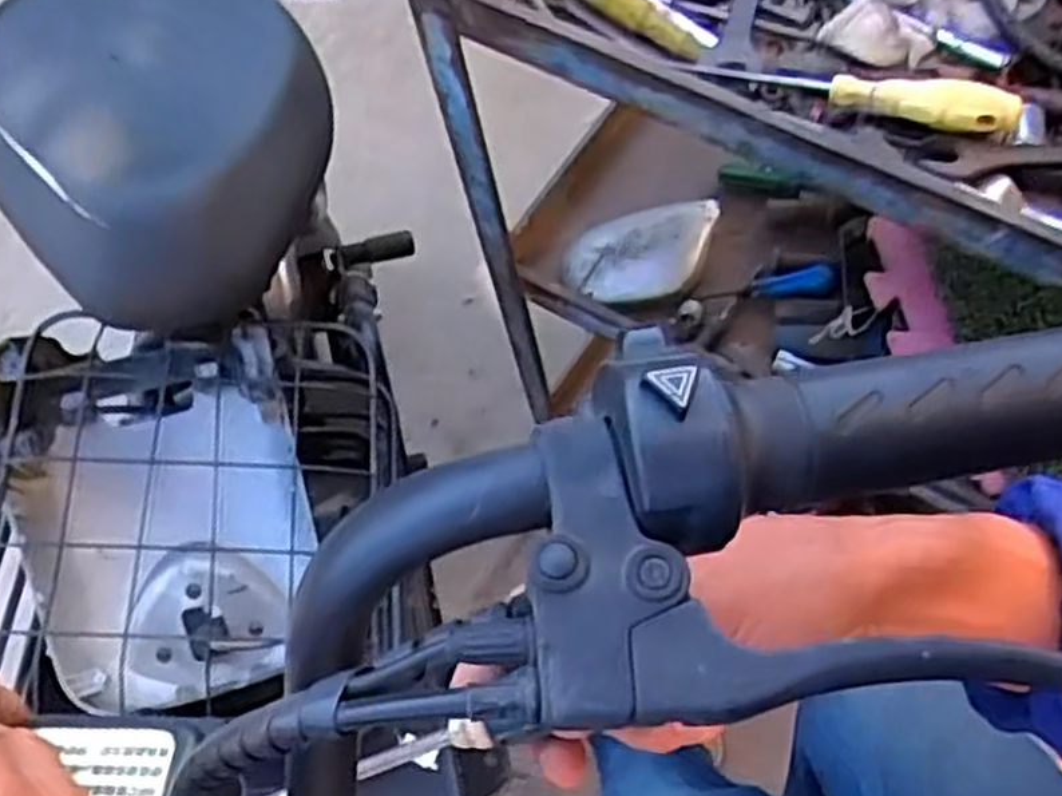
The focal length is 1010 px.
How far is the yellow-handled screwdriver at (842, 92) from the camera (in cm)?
60.9
